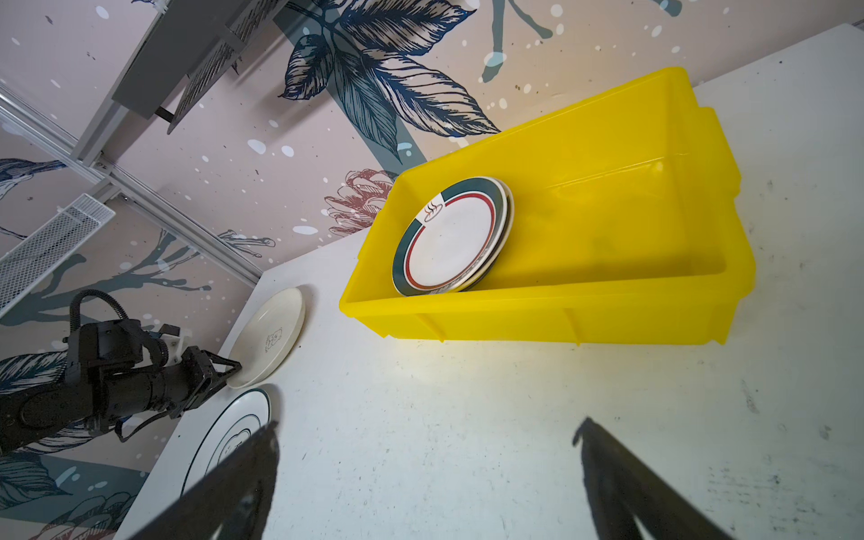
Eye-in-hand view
Which is at less depth: the green-rimmed plate located at [448, 239] or the yellow plastic bin located at [584, 322]? the yellow plastic bin
how far the yellow plastic bin located at [584, 322] from the green-rimmed plate located at [448, 239] 19.9 centimeters
What would you say the width of the yellow plastic bin located at [584, 322] is? 24.5 centimeters
How long is the yellow plastic bin located at [584, 322] in actual size? 37.7 centimeters
